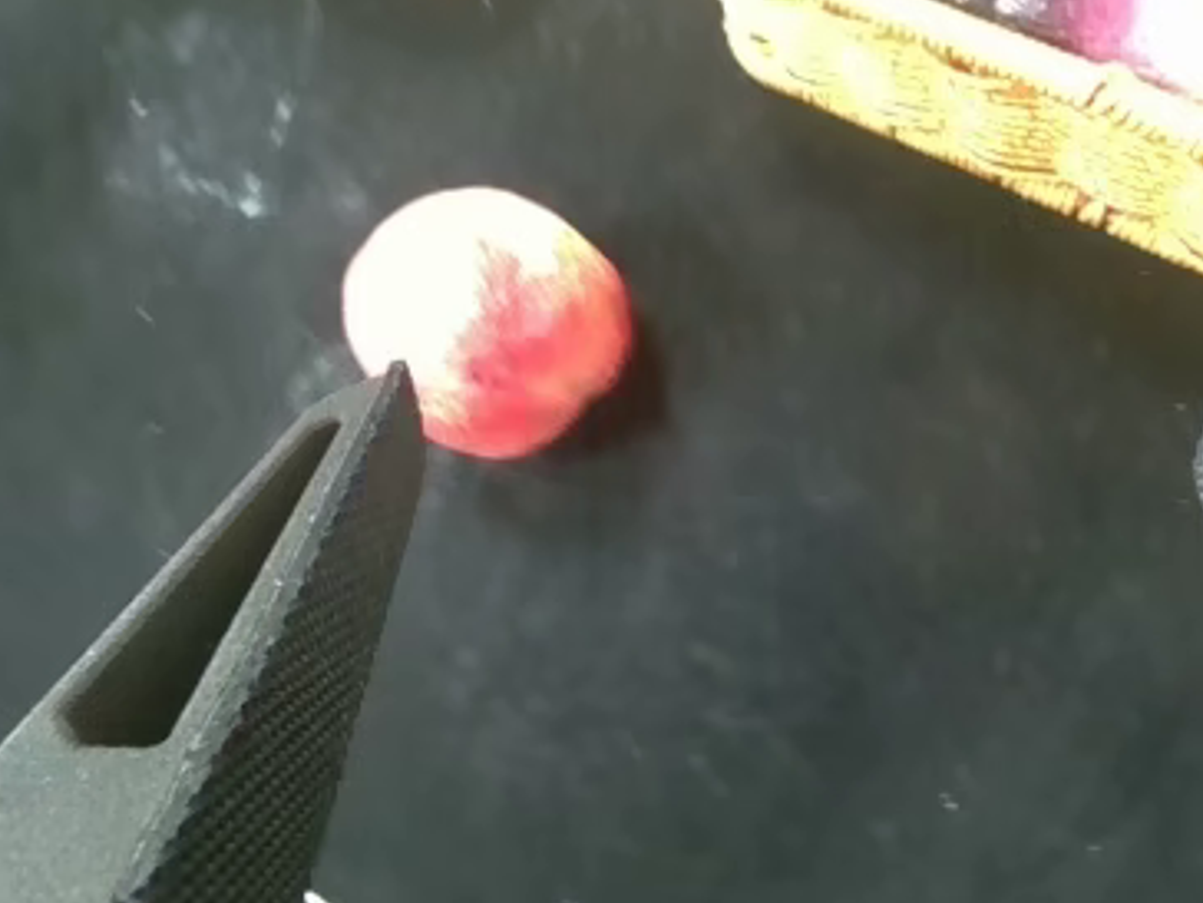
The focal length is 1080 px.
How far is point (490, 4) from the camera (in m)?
0.36
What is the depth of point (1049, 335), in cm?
27.1
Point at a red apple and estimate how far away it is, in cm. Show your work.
Position in the image: (484, 296)
Edges: (389, 219), (581, 411)
Size in the image = √((581 − 389)² + (411 − 219)²) = 272 px
True size ≈ 6.9 cm
Distance from the camera = focal length × true size / size in the image = 1080 × 6.9 / 272 = 27.4 cm
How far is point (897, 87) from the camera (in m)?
0.27
